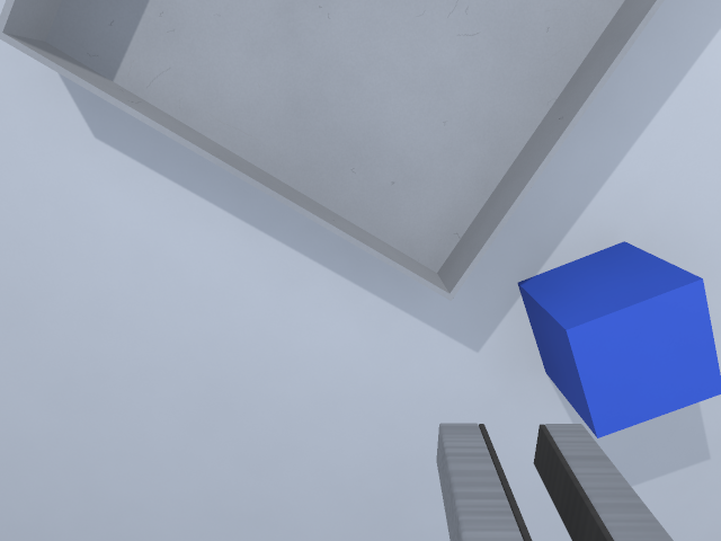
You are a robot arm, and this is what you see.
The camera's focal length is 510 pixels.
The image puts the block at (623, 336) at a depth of 16.7 cm.
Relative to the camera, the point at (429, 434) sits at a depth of 23.0 cm.
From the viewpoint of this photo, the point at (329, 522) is 24.3 cm away.
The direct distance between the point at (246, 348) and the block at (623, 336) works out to 14.3 cm.
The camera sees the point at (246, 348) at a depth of 21.2 cm.
